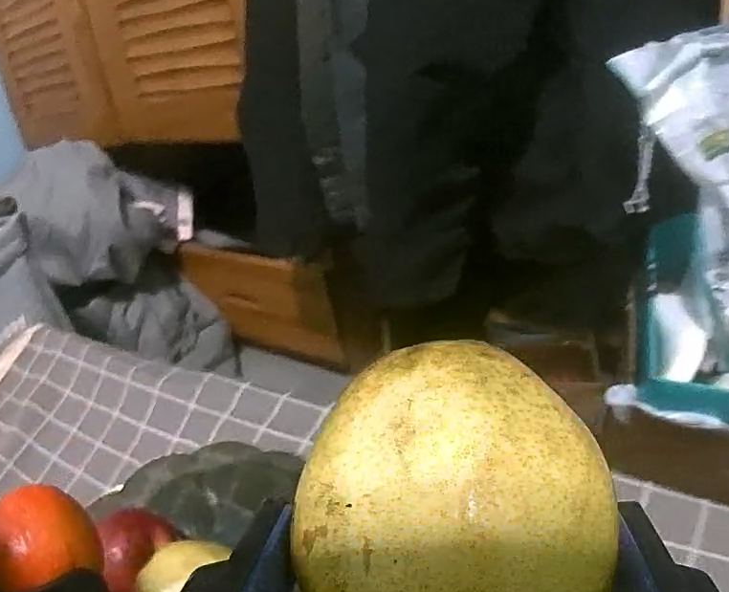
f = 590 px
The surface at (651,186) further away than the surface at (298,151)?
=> nope
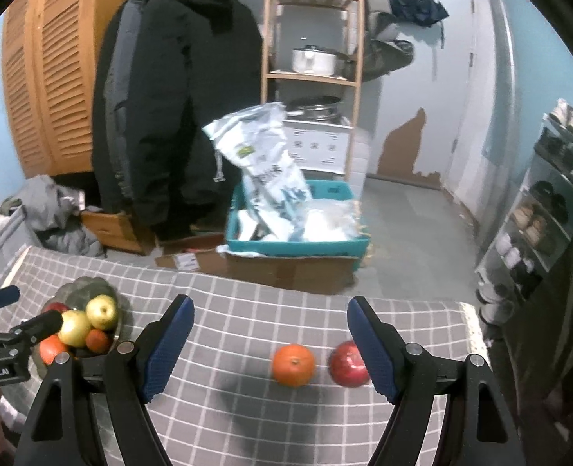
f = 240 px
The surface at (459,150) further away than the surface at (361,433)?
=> yep
